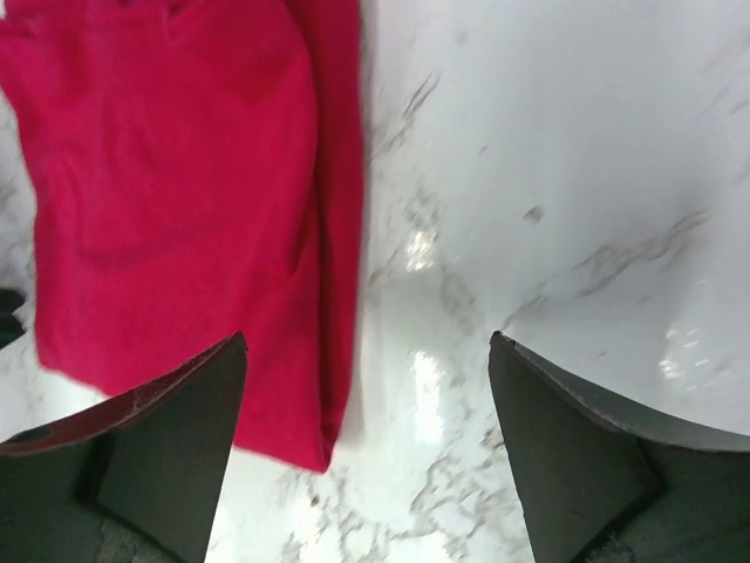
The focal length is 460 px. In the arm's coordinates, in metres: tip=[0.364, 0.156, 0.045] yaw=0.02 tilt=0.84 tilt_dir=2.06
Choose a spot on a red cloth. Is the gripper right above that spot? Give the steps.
Red cloth: pixel (191, 129)
Going straight down, the gripper lands at: (404, 326)
Offset right in the picture ≈ -0.086 m
Offset up in the picture ≈ 0.079 m
Picture right, in the arm's axes = (cos(yaw), sin(yaw)) = (cos(0.02), sin(0.02)) = (1.000, 0.020)
Picture up, in the arm's axes = (-sin(yaw), cos(yaw)) = (-0.020, 1.000)
Move = offset right · picture right + offset up · picture up = -0.086 · (1.000, 0.020) + 0.079 · (-0.020, 1.000) = (-0.088, 0.077) m
Goal = tip + move = (0.364, 0.156) + (-0.088, 0.077) = (0.276, 0.233) m
Distance to move = √((-0.088)² + 0.077²) = 0.117 m
Lined up (within 0.02 m)? 0.117 ≥ 0.02, so no
